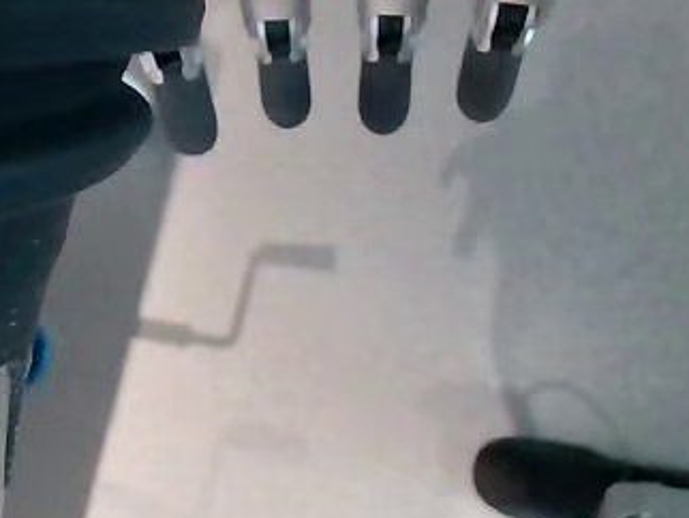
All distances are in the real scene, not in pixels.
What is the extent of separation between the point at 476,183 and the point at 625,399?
233 mm

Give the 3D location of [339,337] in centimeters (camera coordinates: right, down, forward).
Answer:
(-0.6, 7.7, 66.8)

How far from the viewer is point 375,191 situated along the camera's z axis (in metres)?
0.690

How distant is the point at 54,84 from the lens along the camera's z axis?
0.066 meters

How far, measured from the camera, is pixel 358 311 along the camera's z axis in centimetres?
66.9

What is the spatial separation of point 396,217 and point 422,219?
0.085 ft

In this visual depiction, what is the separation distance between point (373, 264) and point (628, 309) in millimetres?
231

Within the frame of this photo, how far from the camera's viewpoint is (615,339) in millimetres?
597

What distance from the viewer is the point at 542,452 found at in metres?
0.597

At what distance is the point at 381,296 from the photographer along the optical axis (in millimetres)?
666

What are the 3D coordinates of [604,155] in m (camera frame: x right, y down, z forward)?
(0.235, -0.094, 0.630)

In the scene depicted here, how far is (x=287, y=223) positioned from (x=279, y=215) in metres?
0.014

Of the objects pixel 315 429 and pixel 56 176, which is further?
pixel 315 429

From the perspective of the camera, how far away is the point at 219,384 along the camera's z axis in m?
0.690

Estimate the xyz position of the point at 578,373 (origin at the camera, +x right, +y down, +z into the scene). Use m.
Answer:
(0.202, 0.099, 0.601)

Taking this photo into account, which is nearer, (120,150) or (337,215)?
(120,150)

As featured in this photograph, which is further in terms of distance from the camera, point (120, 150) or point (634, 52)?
point (634, 52)

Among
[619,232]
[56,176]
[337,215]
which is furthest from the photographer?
[337,215]

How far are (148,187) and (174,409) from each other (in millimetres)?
253

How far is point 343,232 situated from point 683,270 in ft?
1.003

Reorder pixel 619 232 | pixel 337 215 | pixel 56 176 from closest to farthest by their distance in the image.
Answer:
pixel 56 176
pixel 619 232
pixel 337 215

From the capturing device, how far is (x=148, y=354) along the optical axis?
2.350 feet

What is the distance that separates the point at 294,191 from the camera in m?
0.715
